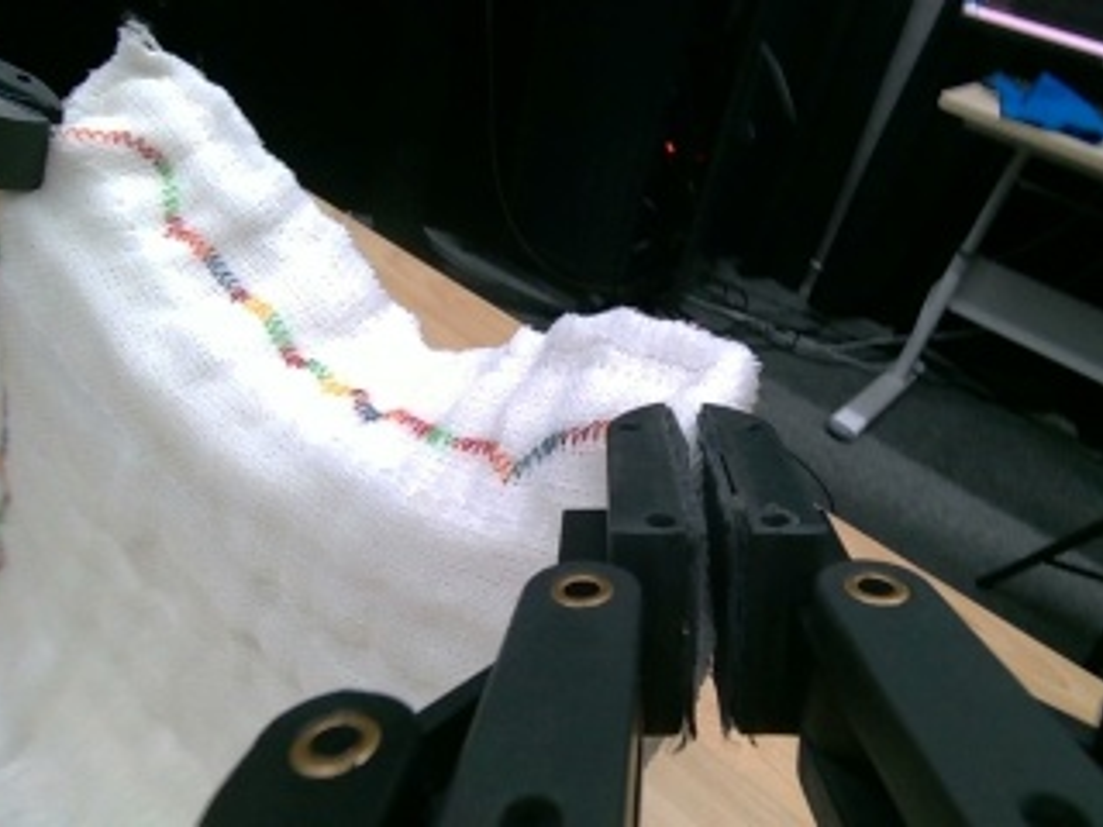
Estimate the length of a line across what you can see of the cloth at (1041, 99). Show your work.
Physical size ≈ 19.1 cm
Edges: (992, 85), (1101, 116)
Size in pixels = √((1101 − 992)² + (116 − 85)²) = 113 px
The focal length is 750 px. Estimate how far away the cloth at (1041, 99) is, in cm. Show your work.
Depth = focal length × physical size ÷ size in pixels = 750 × 19.1 ÷ 113 = 126.8 cm
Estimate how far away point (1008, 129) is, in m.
1.29
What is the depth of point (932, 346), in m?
2.05
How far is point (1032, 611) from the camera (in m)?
1.42
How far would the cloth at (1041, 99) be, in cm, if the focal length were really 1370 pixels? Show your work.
Depth = focal length × physical size ÷ size in pixels = 1370 × 19.1 ÷ 113 = 231.6 cm
